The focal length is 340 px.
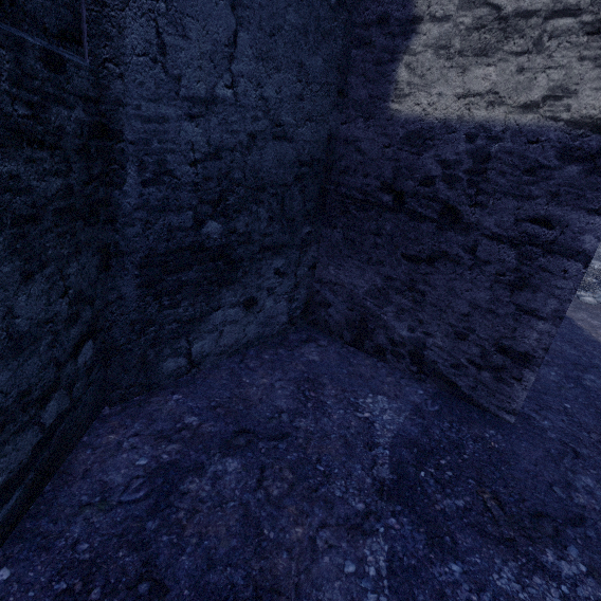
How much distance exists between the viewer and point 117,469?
217 centimetres

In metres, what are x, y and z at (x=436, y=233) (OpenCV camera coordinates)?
(1.31, -0.65, 3.21)

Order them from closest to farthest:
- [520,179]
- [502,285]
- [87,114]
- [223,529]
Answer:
[87,114]
[223,529]
[520,179]
[502,285]

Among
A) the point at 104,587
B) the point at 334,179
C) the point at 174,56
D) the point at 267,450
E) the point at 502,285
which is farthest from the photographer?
the point at 334,179

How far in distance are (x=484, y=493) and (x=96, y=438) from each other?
2732 millimetres

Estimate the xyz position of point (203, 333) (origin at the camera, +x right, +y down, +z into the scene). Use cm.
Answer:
(-88, 30, 310)

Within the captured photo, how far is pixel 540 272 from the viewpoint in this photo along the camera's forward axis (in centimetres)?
277

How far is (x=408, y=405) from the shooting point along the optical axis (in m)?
3.21

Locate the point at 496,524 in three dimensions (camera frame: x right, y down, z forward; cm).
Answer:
(128, 145, 219)

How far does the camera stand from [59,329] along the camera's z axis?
1848mm

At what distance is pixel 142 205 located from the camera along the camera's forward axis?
2.27 m

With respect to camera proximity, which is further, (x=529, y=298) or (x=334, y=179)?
(x=334, y=179)

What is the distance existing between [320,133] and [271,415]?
8.91ft

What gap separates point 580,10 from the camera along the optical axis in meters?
2.29

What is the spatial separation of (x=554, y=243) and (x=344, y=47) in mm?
2619

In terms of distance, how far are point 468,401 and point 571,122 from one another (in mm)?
2537

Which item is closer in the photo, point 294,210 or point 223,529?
point 223,529

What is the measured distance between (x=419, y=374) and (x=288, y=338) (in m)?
1.53

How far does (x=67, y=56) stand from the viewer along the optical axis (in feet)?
5.24

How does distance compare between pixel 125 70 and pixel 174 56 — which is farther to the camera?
pixel 174 56

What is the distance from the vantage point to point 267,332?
3851 mm

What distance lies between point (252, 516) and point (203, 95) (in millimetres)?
2726

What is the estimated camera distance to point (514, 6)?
2499 millimetres
